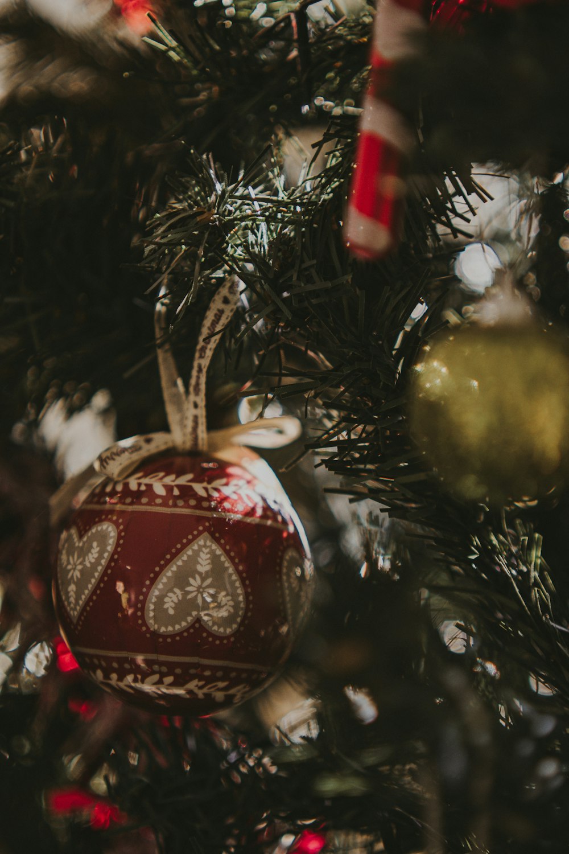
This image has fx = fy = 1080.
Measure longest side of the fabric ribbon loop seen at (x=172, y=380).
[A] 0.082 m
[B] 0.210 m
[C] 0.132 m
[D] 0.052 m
[D] 0.052 m
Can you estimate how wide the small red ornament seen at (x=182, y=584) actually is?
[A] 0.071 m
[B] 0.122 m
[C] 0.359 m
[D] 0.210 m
[A] 0.071 m
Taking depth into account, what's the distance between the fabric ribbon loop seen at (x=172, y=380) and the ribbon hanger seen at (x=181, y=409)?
0.009 m
